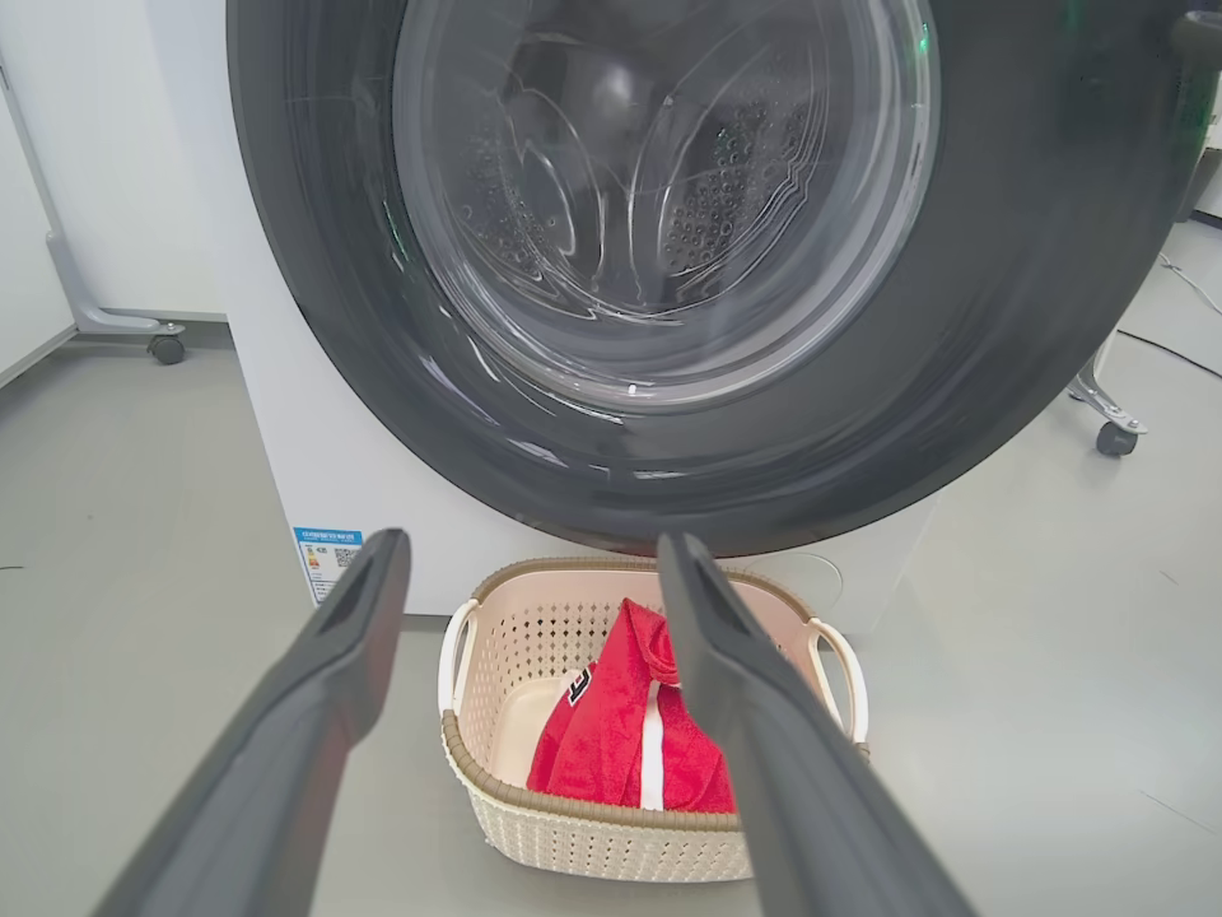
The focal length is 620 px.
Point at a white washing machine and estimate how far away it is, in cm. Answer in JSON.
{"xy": [677, 263], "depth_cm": 44.7}
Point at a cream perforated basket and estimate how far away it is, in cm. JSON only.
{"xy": [525, 634], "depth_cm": 57.0}
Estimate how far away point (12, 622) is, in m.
0.649
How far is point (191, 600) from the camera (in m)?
0.684
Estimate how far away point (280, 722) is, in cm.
7.0
